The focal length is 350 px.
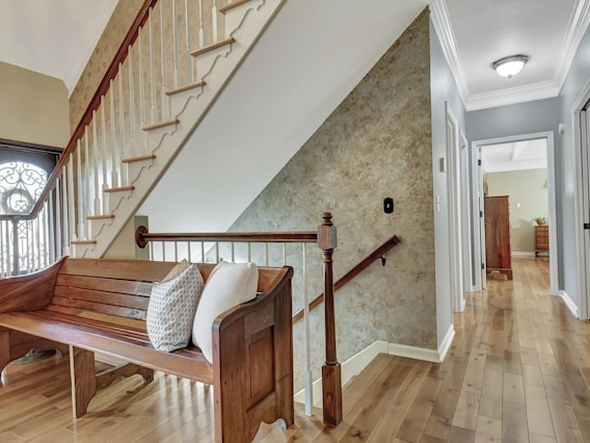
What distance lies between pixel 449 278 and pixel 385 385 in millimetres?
1279

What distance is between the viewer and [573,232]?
3733 mm

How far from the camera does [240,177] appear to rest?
2.93 metres

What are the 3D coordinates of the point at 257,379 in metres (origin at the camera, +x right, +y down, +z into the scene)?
(-0.17, 0.69, 1.56)

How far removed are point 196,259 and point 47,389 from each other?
1.63 meters

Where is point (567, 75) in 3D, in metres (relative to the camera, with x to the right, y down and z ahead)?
(2.89, -1.55, 3.82)

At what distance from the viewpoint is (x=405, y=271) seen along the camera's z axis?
2.60 meters

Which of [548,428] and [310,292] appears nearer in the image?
[548,428]

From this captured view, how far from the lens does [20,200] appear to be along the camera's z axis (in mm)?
4282

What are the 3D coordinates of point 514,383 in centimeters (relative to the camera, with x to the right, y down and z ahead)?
(131, 96, 214)

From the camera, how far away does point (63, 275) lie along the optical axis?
105 inches

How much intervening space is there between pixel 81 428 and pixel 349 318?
1.90m

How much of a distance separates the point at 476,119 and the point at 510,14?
214 centimetres

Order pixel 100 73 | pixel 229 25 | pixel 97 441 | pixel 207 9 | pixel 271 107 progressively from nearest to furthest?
pixel 97 441, pixel 229 25, pixel 271 107, pixel 207 9, pixel 100 73

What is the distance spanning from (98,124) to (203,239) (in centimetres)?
208

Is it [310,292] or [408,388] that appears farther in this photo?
[310,292]

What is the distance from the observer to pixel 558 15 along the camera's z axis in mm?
2954

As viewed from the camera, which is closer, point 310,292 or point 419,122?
point 419,122

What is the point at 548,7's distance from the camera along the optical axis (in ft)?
9.33

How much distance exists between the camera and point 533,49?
355 cm

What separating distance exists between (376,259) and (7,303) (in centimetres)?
263

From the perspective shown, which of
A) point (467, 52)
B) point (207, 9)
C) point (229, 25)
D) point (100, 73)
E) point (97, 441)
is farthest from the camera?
point (100, 73)

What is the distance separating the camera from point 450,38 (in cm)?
315
